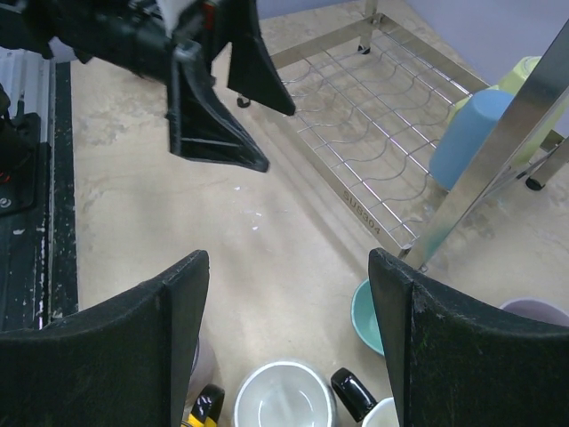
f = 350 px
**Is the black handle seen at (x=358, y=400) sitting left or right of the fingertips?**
Right

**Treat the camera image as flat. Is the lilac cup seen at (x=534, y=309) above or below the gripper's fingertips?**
Below

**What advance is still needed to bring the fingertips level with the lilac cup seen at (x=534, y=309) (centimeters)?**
5.5 cm

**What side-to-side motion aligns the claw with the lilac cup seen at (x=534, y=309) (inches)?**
Right 9.1 in

